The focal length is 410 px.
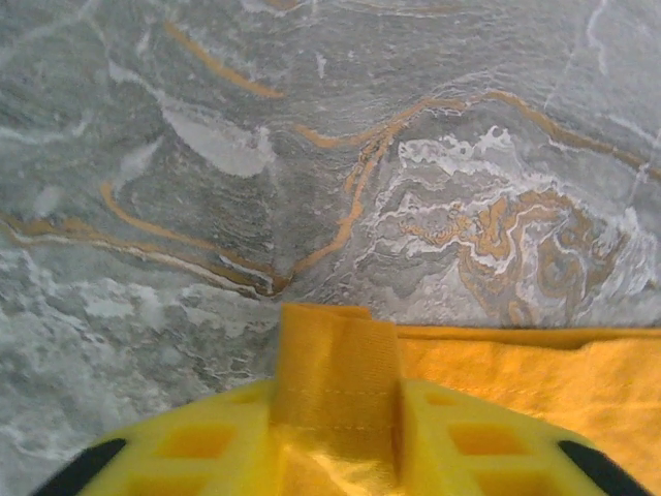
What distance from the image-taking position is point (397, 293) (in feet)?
0.367

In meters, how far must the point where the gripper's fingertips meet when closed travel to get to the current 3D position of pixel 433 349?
0.034

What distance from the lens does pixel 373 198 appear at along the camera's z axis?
109mm

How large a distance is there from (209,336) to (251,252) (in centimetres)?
2.4

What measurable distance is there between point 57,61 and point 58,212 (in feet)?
0.114

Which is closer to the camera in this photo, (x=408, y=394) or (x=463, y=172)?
(x=408, y=394)

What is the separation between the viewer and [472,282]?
116 millimetres

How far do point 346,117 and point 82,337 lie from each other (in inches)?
3.39

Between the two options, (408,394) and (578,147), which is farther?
(578,147)

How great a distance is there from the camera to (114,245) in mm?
98

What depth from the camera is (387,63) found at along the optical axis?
4.18 inches

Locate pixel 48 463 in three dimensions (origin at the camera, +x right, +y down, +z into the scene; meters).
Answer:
(-0.071, 0.053, 0.100)

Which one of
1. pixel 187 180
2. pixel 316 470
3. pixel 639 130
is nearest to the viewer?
pixel 316 470

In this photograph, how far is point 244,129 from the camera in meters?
0.101

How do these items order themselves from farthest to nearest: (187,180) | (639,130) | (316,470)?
(639,130)
(187,180)
(316,470)

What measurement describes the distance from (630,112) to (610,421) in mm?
96

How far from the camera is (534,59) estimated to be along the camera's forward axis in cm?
11.3

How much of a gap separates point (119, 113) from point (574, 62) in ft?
0.408

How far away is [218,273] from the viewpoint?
0.338 feet

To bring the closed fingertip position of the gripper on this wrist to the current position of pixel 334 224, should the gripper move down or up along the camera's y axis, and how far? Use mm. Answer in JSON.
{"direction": "up", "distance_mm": 41}

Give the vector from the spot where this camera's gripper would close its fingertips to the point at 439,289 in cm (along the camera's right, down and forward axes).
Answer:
(2.8, -2.3, 2.1)

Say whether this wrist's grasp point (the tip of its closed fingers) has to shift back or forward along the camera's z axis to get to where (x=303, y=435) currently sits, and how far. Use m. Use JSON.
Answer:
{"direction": "back", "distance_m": 0.018}

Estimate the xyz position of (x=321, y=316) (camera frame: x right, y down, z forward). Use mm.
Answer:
(-3, 14, 84)

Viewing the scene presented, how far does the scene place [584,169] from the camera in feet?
0.391

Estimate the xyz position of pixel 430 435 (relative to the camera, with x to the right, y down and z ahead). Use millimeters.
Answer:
(15, 30, 65)
